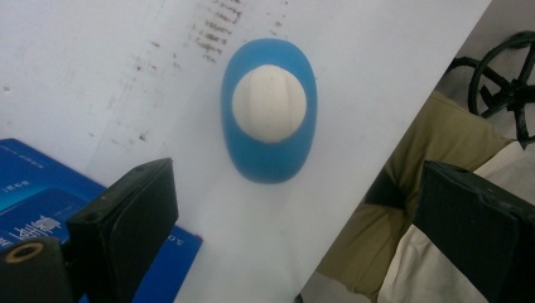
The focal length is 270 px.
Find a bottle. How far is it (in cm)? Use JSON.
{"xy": [269, 110], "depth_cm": 11.2}
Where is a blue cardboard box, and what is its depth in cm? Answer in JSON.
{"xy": [38, 190], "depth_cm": 25.6}
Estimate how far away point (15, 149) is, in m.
0.293
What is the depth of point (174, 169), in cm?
31.8
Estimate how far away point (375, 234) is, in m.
0.483
